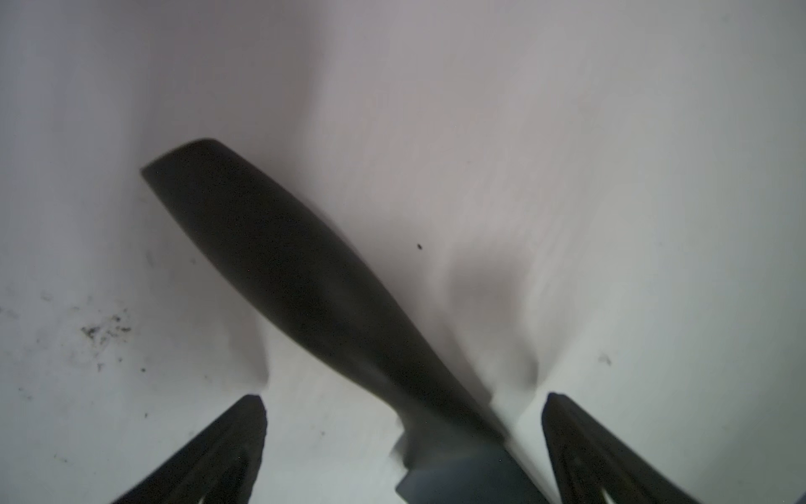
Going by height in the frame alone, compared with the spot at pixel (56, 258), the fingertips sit lower.
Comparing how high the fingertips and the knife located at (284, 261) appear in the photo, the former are lower.
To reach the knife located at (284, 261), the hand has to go left.
